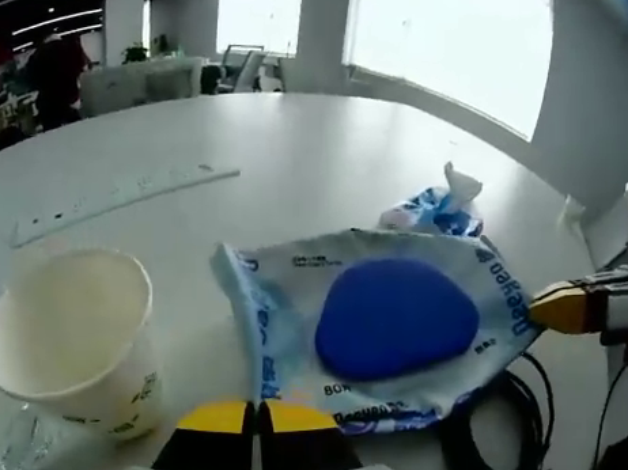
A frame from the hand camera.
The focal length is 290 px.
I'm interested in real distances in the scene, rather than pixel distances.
Estimate the distance that separates the spot at pixel x=460, y=375 and the spot at pixel x=437, y=212.
20.7 cm.
delta depth the spot at pixel x=437, y=212 vs the spot at pixel x=404, y=353?
16.8 cm.
How much more depth does the spot at pixel x=313, y=33 have than the spot at pixel x=460, y=375?
240.8 cm.
camera to the spot at pixel x=144, y=451 distance pls
9.7 cm.
Tell me the distance from the viewpoint to the spot at pixel x=143, y=375.
8.5 cm.
Let me know the depth of the spot at pixel x=70, y=442.
8.3 cm.
